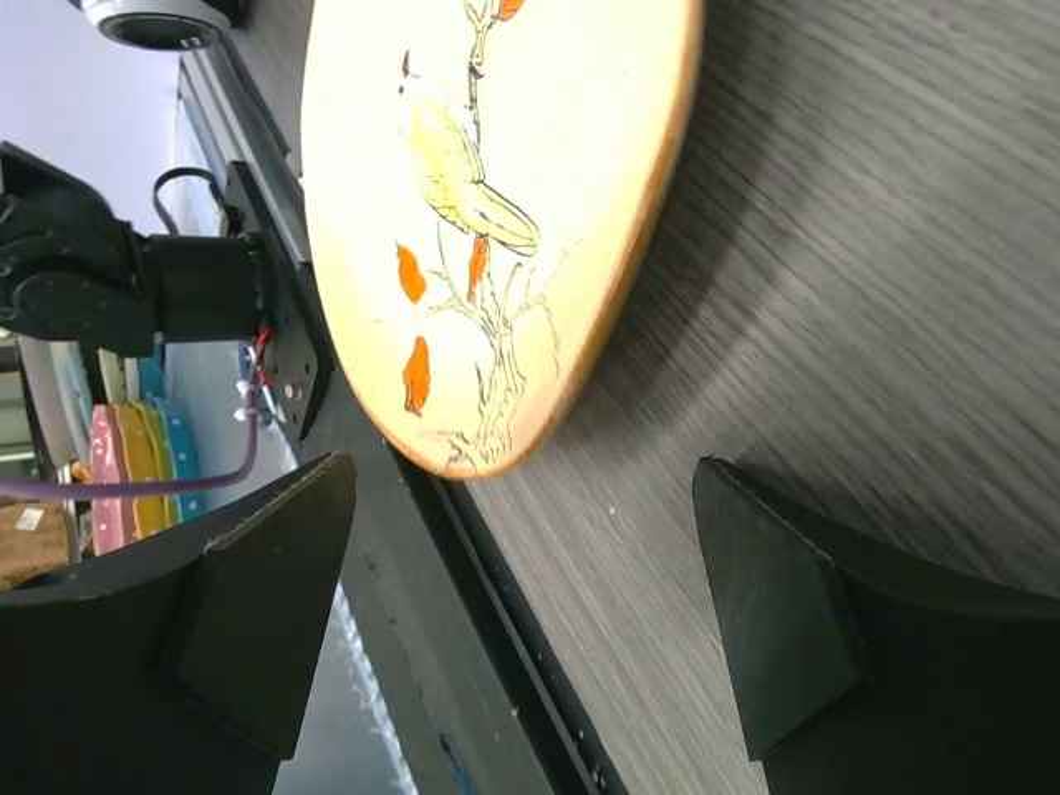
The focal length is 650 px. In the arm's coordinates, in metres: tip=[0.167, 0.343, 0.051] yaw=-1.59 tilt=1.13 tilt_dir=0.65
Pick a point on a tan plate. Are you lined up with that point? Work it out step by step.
Tan plate: at (491, 141)
Where the gripper would land, going straight down: (631, 458)
Gap right in the image: about -0.043 m
Gap up in the image: about 0.089 m
Image right, in the arm's axes = (cos(yaw), sin(yaw)) = (cos(-1.59), sin(-1.59)) = (-0.019, -1.000)
Image up, in the arm's axes = (-sin(yaw), cos(yaw)) = (1.000, -0.019)
Move = gap right * image right + gap up * image up = -0.043 * (-0.019, -1.000) + 0.089 * (1.000, -0.019) = (0.090, 0.041) m
Target = tip + move = (0.167, 0.343) + (0.090, 0.041) = (0.257, 0.384) m
Distance to move = sqrt(0.090^2 + 0.041^2) = 0.099 m
Lined up (within 0.02 m)? 0.099 >= 0.02, so no
